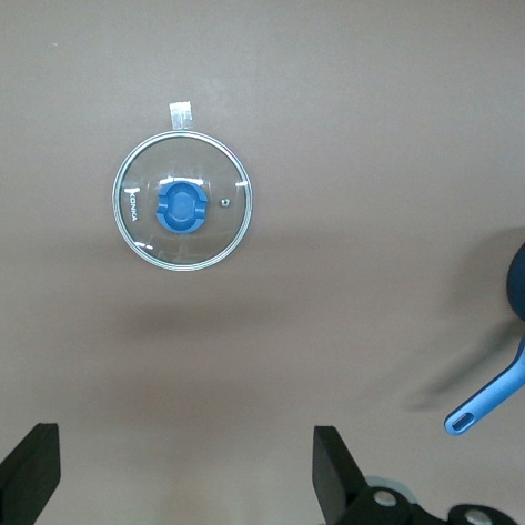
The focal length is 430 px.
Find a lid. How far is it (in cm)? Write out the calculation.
Location: (181, 188)
Edges: (182, 130), (182, 270)
Span in the image = 270 - 130 = 140 px
Actual span ~ 17.1 cm
Distance = focal length * actual span / span in the image = 430 * 17.1 / 140 = 52.5 cm
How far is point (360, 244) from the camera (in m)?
0.554
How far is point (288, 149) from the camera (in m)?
0.522
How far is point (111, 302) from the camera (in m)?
0.562
